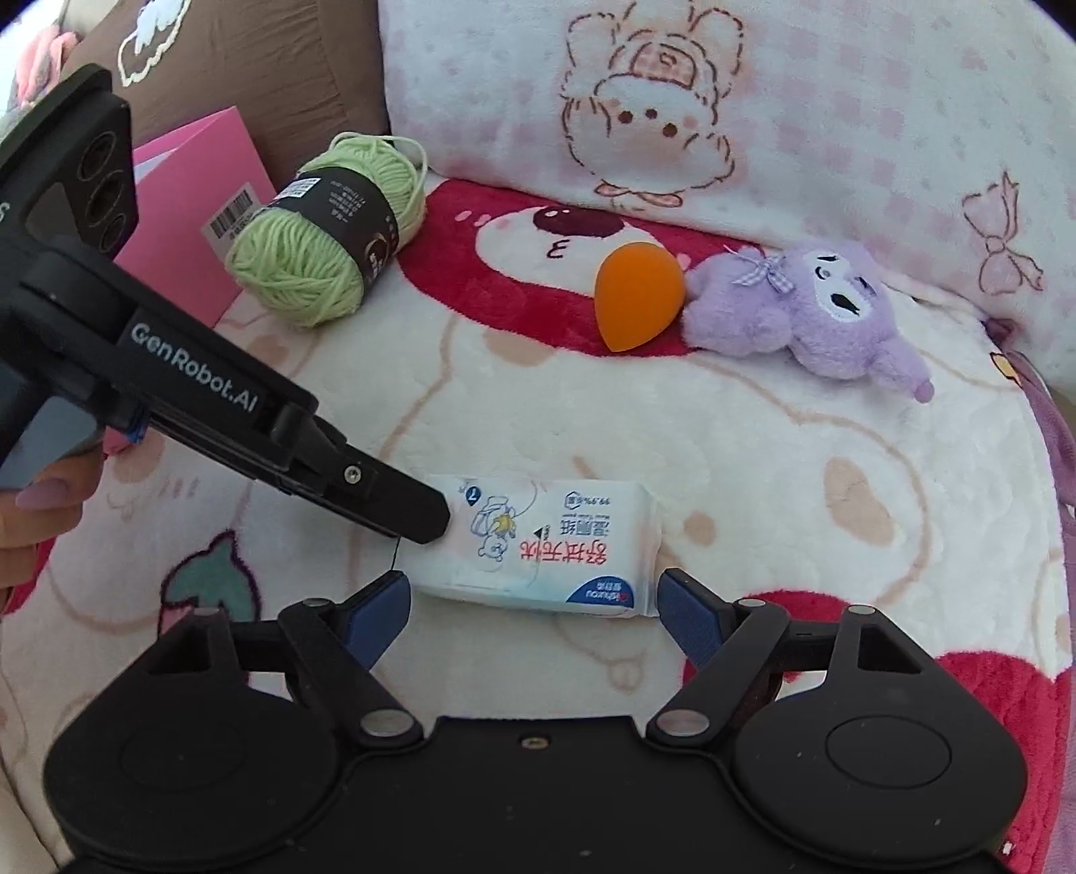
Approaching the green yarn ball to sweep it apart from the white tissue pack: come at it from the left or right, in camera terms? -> right
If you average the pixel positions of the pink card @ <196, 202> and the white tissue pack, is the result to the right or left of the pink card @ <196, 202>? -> right
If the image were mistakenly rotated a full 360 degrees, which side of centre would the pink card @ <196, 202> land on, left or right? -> left
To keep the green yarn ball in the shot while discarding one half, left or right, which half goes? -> right
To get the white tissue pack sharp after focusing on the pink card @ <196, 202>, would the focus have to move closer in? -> yes
